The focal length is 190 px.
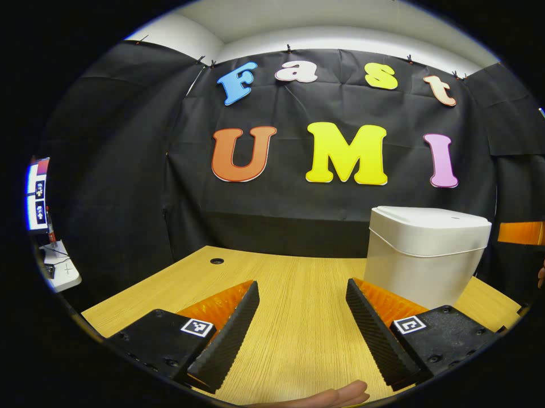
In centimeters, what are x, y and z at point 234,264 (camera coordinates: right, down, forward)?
(-13.2, 22.2, 55.9)

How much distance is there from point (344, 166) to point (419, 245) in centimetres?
52.8

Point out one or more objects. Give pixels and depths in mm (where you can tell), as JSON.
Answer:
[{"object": "white garbage bin", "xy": [423, 266], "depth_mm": 165}, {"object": "monitor", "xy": [36, 192]}]

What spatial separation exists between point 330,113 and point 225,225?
2.229 feet

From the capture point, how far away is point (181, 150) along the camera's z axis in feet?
2.394

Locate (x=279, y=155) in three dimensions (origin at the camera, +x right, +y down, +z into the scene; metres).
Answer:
(0.021, -0.213, 0.682)

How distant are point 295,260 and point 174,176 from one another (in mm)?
660

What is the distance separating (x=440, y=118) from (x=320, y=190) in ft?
2.549

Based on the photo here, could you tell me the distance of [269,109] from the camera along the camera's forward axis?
27.14 inches

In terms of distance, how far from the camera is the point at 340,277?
1.518ft

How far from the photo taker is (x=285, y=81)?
673 millimetres

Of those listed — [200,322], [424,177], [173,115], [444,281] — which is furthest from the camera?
[173,115]

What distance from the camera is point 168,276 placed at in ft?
1.411

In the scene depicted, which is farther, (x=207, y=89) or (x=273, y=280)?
(x=207, y=89)

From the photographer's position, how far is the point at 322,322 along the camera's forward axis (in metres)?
0.282

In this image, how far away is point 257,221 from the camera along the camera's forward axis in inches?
27.04

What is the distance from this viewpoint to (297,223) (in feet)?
2.129
